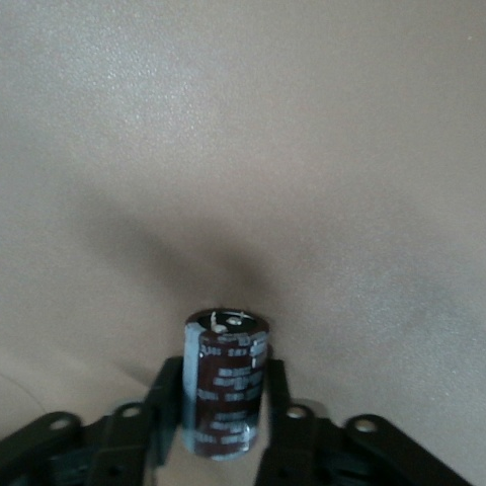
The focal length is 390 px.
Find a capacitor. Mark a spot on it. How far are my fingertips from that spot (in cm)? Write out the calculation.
Where the fingertips would meet: pixel (223, 395), depth ≈ 16.4 cm
Capacitor: pixel (226, 343), depth ≈ 12.8 cm
Ahead = object depth - fingertip depth = 12.8 - 16.4 = -3.6 cm
Right of the fingertips ≈ 0.3 cm
Down from the fingertips ≈ -3.1 cm
Total distance = √(ahead² + right² + down²) = √((-3.6)² + 0.3² + (-3.1)²) = 4.8 cm
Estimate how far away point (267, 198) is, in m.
0.147
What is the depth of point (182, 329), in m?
0.155
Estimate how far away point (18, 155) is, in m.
0.140
